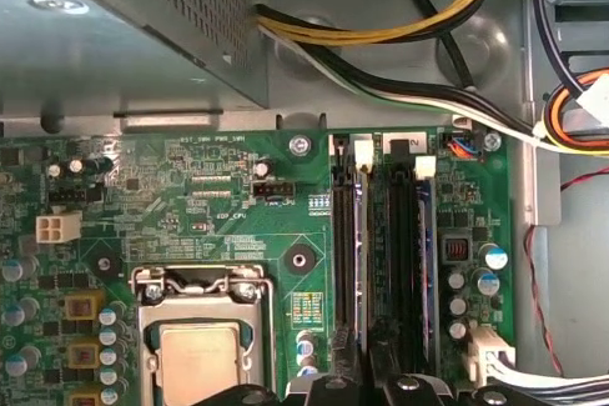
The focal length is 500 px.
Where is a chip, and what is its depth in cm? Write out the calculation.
Pixel: (199, 364)
Endpoints: (159, 366), (240, 366)
Size in pixels = 240 - 159 = 81 px
Actual size ≈ 3.0 cm
Depth = focal length × actual size / size in pixels = 500 × 3.0 / 81 = 18.5 cm
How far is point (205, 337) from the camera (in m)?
0.182
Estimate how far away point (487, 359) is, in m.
0.163
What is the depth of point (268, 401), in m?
0.095
